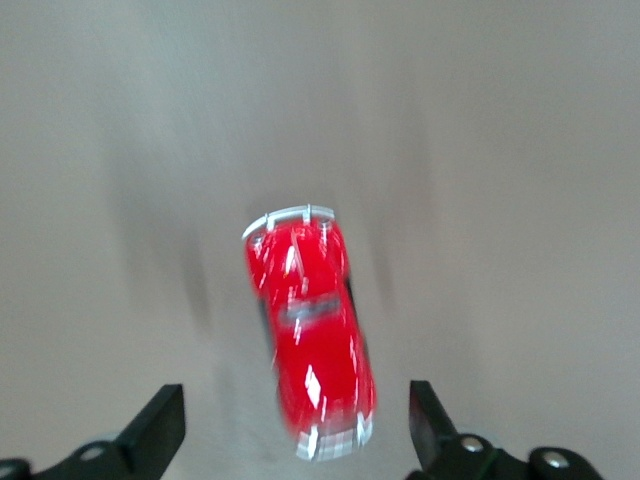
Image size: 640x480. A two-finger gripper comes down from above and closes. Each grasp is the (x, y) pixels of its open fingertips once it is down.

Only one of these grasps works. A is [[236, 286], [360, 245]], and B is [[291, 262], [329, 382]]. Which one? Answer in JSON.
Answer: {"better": "A", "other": "too_narrow"}

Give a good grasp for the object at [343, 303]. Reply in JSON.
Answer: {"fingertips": [[246, 340], [371, 307]]}

